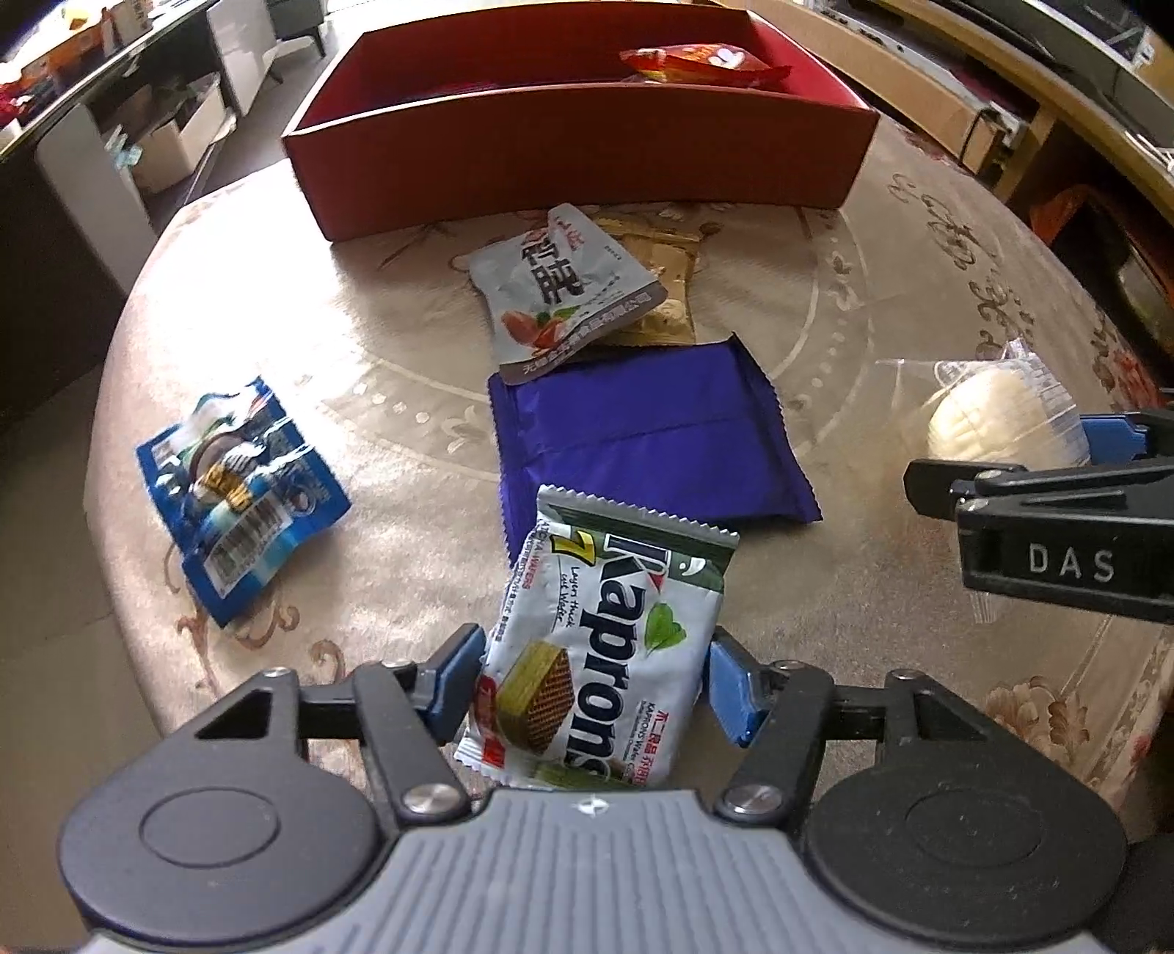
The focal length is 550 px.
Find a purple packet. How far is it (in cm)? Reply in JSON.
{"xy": [646, 434], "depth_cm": 16.4}
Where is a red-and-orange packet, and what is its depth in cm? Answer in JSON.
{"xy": [698, 62], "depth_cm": 19.0}
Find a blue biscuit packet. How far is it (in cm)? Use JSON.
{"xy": [239, 500], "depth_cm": 15.0}
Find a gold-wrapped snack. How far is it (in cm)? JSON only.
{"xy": [664, 293], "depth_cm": 16.9}
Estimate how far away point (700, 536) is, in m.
0.130
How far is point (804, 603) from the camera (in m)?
0.158
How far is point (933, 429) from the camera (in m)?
0.133
